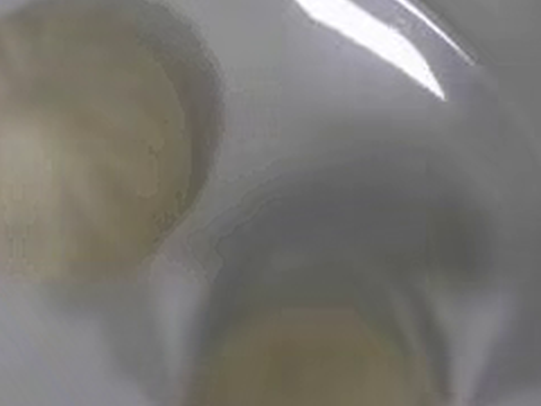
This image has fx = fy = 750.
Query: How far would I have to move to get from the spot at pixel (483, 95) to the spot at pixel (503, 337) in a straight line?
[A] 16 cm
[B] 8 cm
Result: [B]
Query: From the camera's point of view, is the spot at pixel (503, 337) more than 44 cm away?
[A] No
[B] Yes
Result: [A]
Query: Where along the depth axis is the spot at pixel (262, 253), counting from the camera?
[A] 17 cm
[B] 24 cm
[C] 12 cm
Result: [B]
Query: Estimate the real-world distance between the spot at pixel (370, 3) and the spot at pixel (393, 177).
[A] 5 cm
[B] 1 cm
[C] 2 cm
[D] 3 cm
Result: [A]
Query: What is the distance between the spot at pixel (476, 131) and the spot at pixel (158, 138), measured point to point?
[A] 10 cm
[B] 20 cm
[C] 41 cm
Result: [A]
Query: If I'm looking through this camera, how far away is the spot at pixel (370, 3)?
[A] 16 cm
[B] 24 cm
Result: [B]
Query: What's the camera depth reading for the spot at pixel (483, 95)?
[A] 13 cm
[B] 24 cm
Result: [B]
